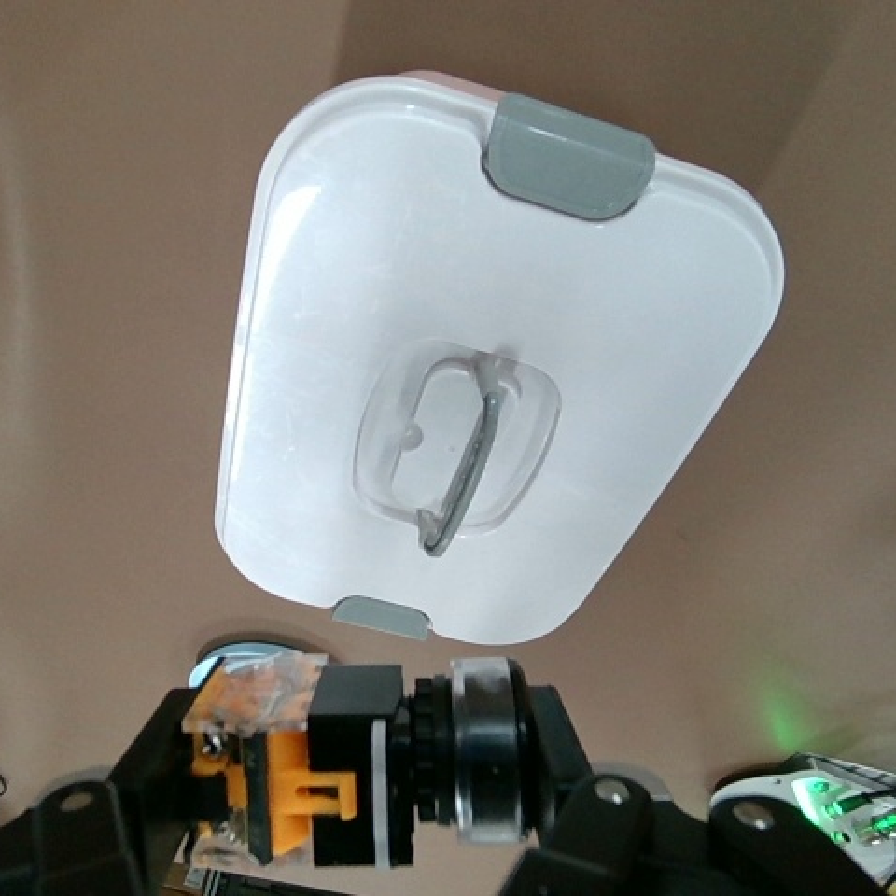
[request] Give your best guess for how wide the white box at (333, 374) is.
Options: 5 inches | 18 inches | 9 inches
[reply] 9 inches
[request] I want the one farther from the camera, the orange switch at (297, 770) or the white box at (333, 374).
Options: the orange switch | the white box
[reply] the white box
